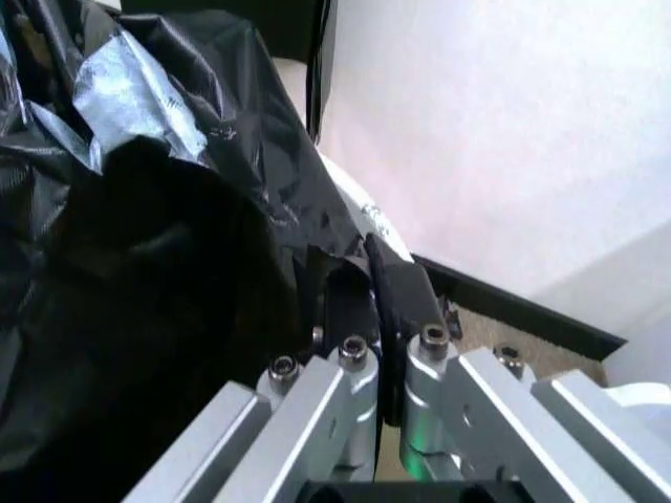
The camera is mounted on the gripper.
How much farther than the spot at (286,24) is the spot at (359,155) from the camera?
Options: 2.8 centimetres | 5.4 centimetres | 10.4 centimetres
10.4 centimetres
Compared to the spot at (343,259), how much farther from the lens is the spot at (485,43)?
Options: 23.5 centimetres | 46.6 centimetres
23.5 centimetres
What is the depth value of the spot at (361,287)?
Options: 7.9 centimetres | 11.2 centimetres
11.2 centimetres
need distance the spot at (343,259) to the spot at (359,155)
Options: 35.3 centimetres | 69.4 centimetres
35.3 centimetres
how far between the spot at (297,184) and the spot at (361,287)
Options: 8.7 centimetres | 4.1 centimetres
4.1 centimetres
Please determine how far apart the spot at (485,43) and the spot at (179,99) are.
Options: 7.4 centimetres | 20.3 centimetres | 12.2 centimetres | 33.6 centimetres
33.6 centimetres
